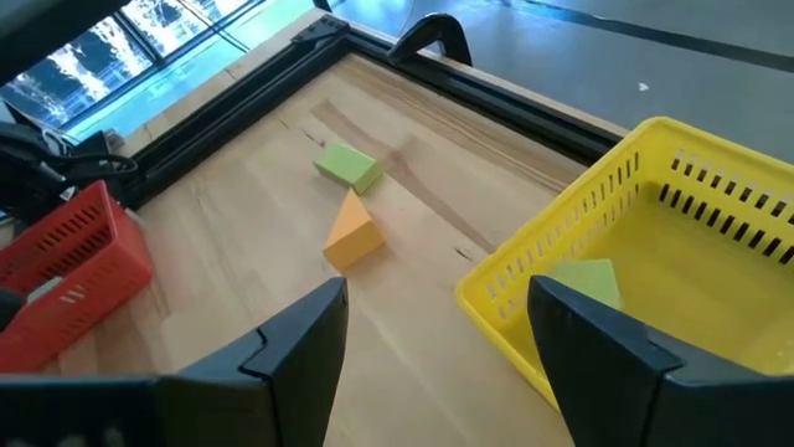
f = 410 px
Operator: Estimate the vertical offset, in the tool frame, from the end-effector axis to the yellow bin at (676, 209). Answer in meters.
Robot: 0.020 down
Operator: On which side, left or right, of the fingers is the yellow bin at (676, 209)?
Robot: right
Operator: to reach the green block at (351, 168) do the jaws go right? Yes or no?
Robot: no
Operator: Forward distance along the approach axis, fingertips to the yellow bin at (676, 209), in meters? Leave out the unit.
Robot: 0.133
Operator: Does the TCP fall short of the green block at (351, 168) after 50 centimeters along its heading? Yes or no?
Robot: no
